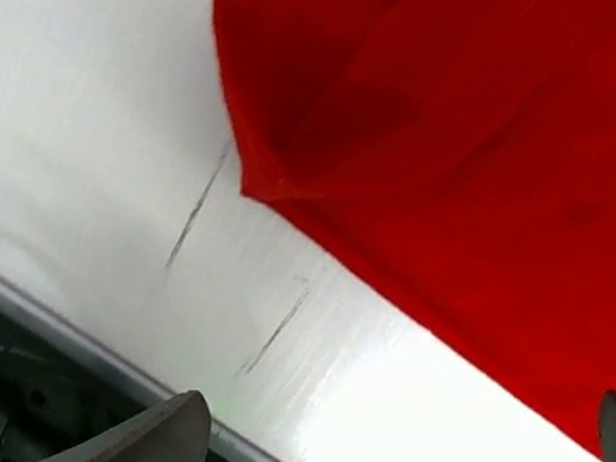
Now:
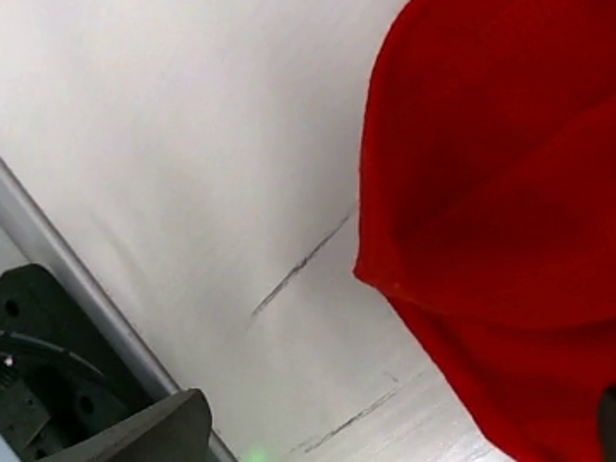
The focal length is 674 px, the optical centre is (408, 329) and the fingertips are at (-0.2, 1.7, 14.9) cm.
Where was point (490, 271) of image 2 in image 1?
[351, 156]
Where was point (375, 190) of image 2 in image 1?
[243, 114]
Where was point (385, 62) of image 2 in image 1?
[222, 3]
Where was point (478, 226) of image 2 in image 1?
[332, 124]
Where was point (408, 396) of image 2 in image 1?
[318, 290]
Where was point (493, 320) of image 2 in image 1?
[364, 191]
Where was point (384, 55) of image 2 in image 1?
out of view
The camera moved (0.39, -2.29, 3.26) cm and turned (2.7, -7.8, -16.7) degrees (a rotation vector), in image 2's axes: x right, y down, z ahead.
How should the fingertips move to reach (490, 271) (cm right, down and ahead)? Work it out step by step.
In image 1: (351, 156)
Lens distortion: small
With the camera's turn undone = (351, 156) rotated by (-2.7, 7.8, 16.7) degrees = (489, 193)
Disparity in y = 193 − 271 = -78 px
Pixels from centre = 193 − 329 = -136 px
Depth = (focal length × move down − pixels from centre × move ahead) ÷ disparity = (674 × (-2.29) − (-136) × 3.26) ÷ (-78) = (-1543.46 − (-443.36)) ÷ (-78) = -1100.1 ÷ (-78) = 14.1 cm
Right of the camera = (x − centre x) × depth ÷ focal length = (490 − 408) × 14.1 ÷ 674 = 1.7 cm
Down from the camera = (y − centre y) × depth ÷ focal length = (271 − 329) × 14.1 ÷ 674 = -1.2 cm
From the fingertips = (right, down, depth) − fingertips = (1.7, -1.2, 14.1) − (-0.2, 1.7, 14.9) = (1.9, -2.9, -0.8) cm
Between the fingers? no
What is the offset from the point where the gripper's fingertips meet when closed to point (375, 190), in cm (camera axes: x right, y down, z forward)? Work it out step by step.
In image 1: (243, 114)
Lens distortion: small
With the camera's turn undone = (243, 114) rotated by (-2.7, 7.8, 16.7) degrees = (400, 128)
Disparity in y = 128 − 190 = -62 px
Pixels from centre = 128 − 329 = -201 px
Depth = (focal length × move down − pixels from centre × move ahead) ÷ disparity = (674 × (-2.29) − (-201) × 3.26) ÷ (-62) = (-1543.46 − (-655.26)) ÷ (-62) = -888.2 ÷ (-62) = 14.3 cm
Right of the camera = (x − centre x) × depth ÷ focal length = (375 − 408) × 14.3 ÷ 674 = -0.7 cm
Down from the camera = (y − centre y) × depth ÷ focal length = (190 − 329) × 14.3 ÷ 674 = -2.9 cm
From the fingertips = (right, down, depth) − fingertips = (-0.7, -2.9, 14.3) − (-0.2, 1.7, 14.9) = (-0.5, -4.6, -0.6) cm
Between the fingers? no
